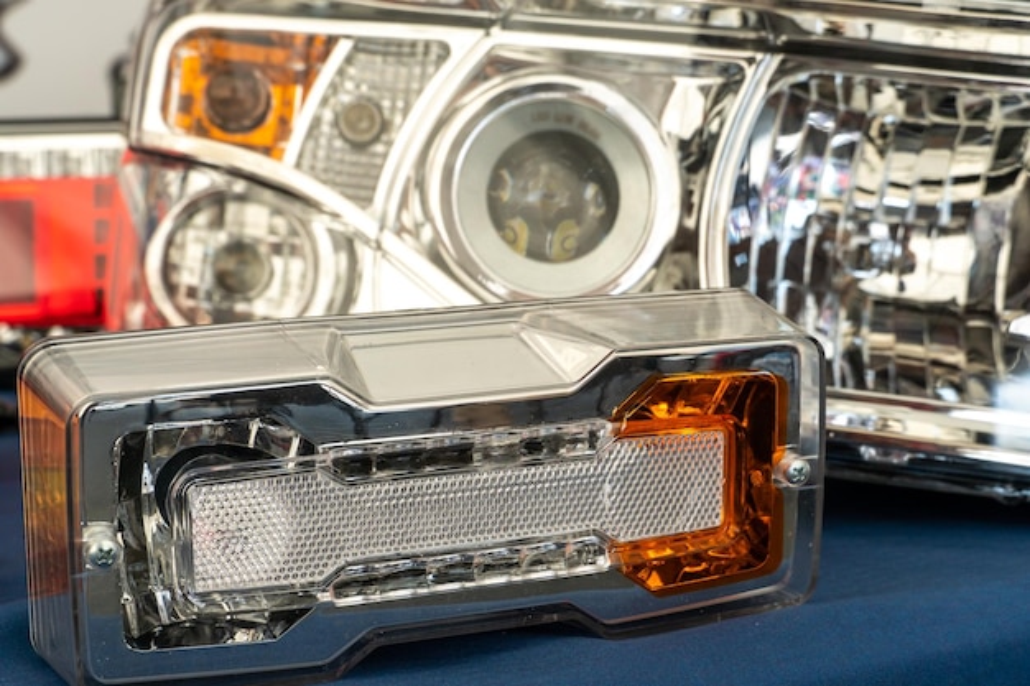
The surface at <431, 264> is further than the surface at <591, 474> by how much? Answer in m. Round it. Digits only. 0.14
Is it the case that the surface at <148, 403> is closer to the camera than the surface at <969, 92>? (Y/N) Y
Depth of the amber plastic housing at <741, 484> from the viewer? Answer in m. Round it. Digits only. 0.73
